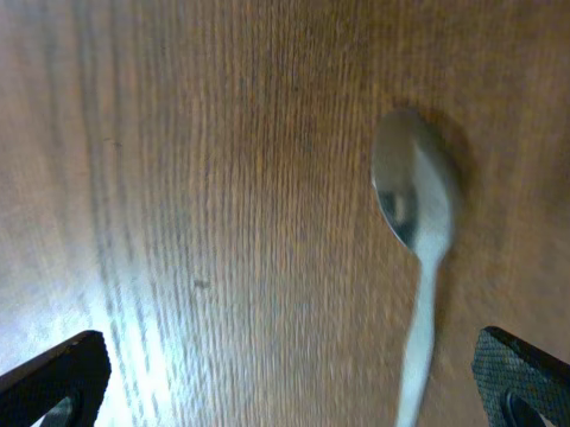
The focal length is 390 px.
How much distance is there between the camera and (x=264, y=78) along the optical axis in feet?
0.370

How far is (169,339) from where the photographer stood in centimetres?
14.7

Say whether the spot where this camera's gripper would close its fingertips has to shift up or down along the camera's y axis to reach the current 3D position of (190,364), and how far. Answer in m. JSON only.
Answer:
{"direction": "down", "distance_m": 0.025}

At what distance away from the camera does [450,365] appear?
5.35 inches

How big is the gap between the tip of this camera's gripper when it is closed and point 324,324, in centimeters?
4.4

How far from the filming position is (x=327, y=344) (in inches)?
5.48

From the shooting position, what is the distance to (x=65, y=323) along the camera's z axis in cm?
15.0

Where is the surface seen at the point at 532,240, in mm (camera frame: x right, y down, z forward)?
(78, 8, 118)

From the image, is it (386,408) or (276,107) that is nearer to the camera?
(276,107)

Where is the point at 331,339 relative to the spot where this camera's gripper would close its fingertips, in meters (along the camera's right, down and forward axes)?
(0.016, 0.012, 0.043)

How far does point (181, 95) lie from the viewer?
4.62 inches

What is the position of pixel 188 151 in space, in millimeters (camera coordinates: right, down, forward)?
(-30, -20, 123)

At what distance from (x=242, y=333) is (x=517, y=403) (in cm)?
9.0

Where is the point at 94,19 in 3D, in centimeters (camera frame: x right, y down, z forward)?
(-5.6, -5.7, 11.3)

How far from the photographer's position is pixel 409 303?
130 mm

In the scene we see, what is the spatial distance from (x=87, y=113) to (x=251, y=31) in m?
0.058

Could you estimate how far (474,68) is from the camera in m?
0.105

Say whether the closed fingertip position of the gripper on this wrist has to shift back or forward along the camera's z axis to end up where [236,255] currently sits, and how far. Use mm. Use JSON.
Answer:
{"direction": "forward", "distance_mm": 37}

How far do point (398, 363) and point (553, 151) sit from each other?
0.086 meters

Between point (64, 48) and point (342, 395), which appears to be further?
point (342, 395)

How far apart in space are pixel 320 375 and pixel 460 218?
3.02 inches

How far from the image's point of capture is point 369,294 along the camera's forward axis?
13.1cm

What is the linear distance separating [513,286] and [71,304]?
0.158 metres

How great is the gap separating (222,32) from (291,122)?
0.105ft

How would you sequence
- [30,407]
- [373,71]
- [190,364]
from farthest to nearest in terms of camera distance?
[190,364], [373,71], [30,407]

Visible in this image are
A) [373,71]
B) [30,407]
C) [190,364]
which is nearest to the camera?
[30,407]

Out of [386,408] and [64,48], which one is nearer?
[64,48]
